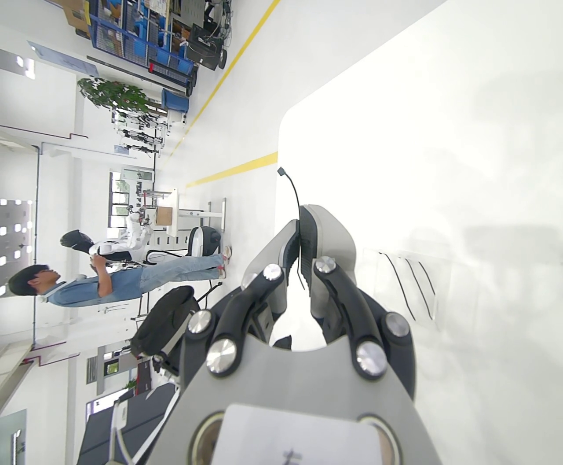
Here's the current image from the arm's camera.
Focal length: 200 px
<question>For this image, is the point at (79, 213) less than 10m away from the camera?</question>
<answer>Yes.</answer>
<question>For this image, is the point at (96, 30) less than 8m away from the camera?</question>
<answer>Yes.</answer>
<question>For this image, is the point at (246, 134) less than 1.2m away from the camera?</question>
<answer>No.</answer>
